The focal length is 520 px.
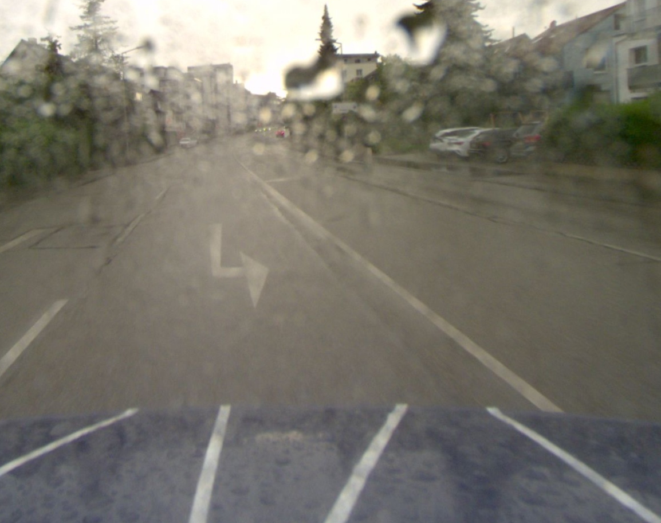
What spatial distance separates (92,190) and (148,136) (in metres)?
30.5

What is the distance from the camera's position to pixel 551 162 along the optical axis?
57.0 feet

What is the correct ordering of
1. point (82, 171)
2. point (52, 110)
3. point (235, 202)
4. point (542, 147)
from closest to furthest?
point (235, 202), point (542, 147), point (52, 110), point (82, 171)

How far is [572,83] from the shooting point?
131ft

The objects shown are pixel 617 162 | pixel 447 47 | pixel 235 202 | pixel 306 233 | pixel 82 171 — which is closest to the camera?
pixel 306 233

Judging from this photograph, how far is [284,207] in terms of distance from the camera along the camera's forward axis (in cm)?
1247

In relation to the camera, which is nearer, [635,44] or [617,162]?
[617,162]

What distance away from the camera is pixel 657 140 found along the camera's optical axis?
43.5ft

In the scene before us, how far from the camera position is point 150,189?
55.3 ft

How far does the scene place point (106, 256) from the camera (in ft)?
24.5

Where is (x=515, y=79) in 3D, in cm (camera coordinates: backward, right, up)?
(-4506, 1486, 1527)

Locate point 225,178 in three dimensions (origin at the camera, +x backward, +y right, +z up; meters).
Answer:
(-21.27, -4.49, 3.42)

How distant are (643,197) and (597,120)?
10.1ft

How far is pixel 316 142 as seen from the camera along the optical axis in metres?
54.5

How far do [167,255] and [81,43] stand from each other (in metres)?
37.9

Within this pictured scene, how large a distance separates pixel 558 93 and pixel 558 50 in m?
3.43

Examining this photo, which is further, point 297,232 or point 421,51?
point 421,51

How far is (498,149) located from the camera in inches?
891

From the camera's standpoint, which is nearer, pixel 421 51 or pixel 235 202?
pixel 235 202

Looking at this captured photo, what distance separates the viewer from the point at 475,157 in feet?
75.0

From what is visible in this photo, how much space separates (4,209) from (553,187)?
46.9 ft

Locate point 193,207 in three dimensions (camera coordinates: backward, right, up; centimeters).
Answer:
(-1244, -344, 127)

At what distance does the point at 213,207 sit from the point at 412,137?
27.3 m
